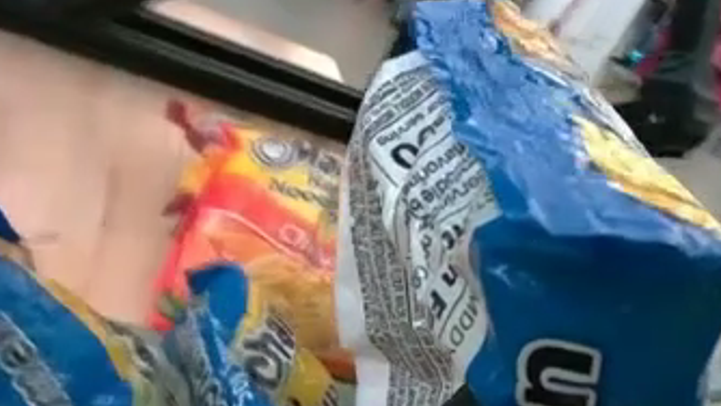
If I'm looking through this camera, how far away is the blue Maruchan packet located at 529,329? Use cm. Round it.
6 cm

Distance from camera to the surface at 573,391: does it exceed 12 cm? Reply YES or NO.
NO

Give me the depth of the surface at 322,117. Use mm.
546 mm

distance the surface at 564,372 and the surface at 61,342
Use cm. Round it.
13 cm

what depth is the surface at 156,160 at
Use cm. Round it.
42 cm

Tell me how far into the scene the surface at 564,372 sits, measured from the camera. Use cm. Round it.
6 cm

